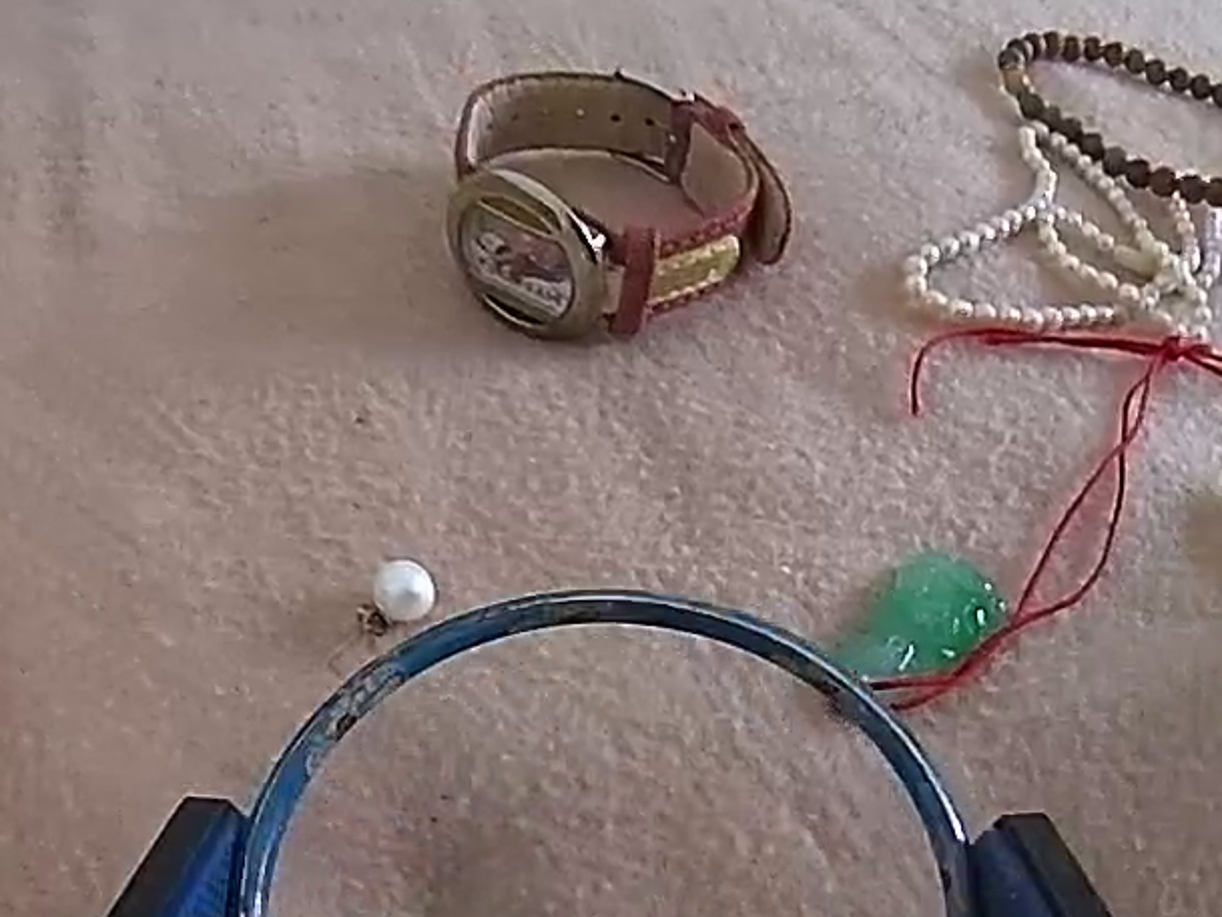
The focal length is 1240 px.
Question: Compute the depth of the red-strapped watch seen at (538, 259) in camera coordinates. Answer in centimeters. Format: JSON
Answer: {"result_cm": 20.4}

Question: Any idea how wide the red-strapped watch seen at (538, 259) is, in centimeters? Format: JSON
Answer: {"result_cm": 6.0}

